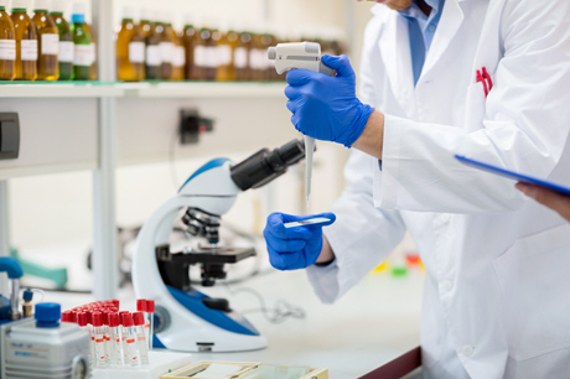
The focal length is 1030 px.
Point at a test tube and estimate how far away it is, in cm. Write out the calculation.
Location: (141, 337)
Opposite edges: (138, 312), (145, 364)
Size in pixels = sqrt((145 - 138)^2 + (364 - 312)^2) = 52 px
Real size ≈ 8.4 cm
Depth = focal length * real size / size in pixels = 1030 * 8.4 / 52 = 166.4 cm
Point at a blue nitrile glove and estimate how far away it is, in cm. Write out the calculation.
Location: (327, 103)
Opposite edges: (300, 69), (356, 139)
Size in pixels = sqrt((356 - 300)^2 + (139 - 69)^2) = 90 px
Real size ≈ 13.8 cm
Depth = focal length * real size / size in pixels = 1030 * 13.8 / 90 = 157.9 cm
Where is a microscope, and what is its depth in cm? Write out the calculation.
Location: (212, 257)
Opposite edges: (172, 348), (232, 162)
Size in pixels = sqrt((232 - 172)^2 + (348 - 162)^2) = 195 px
Real size ≈ 35.5 cm
Depth = focal length * real size / size in pixels = 1030 * 35.5 / 195 = 187.5 cm
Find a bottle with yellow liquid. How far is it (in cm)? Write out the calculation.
Location: (130, 48)
Opposite edges: (129, 6), (131, 81)
Size in pixels = sqrt((131 - 129)^2 + (81 - 6)^2) = 75 px
Real size ≈ 16.0 cm
Depth = focal length * real size / size in pixels = 1030 * 16.0 / 75 = 219.7 cm
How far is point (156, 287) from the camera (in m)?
1.868
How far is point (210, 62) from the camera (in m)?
2.431
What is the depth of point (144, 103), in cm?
220.3
